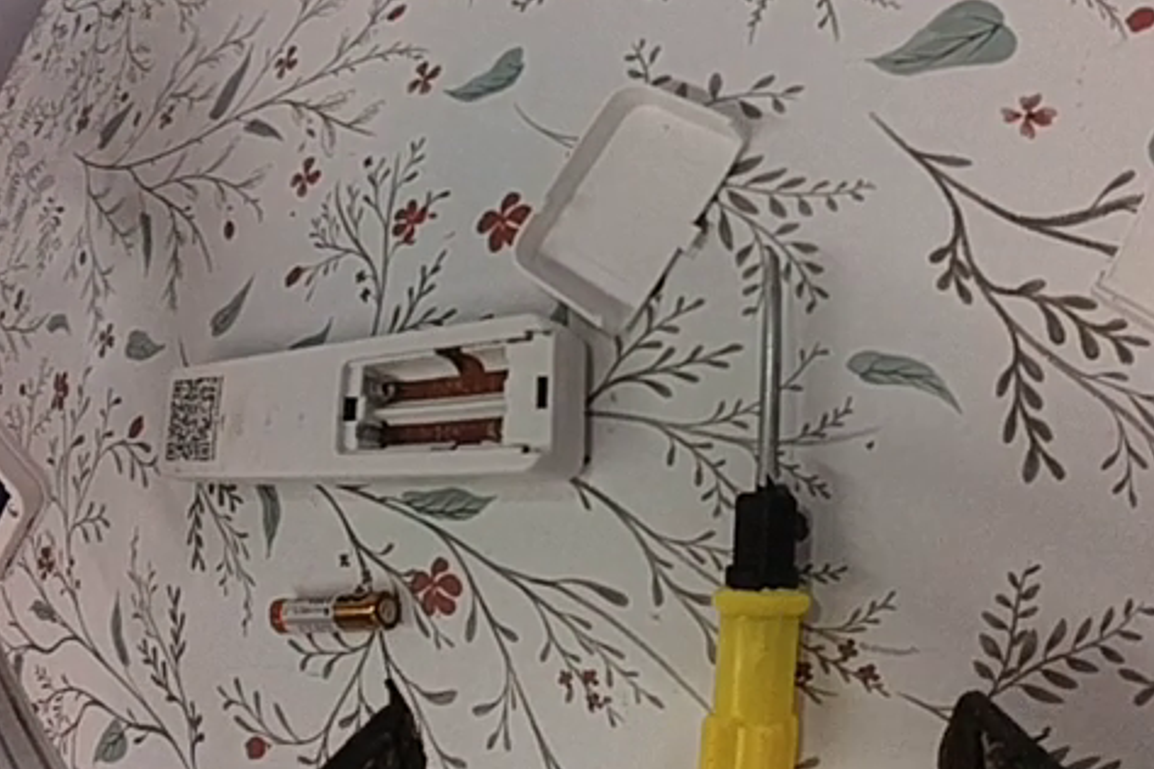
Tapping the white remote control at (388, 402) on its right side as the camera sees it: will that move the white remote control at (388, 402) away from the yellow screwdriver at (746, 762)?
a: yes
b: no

a

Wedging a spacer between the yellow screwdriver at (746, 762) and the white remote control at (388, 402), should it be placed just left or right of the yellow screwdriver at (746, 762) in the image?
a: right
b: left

b

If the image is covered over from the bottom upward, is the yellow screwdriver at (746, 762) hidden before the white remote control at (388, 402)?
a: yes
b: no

a

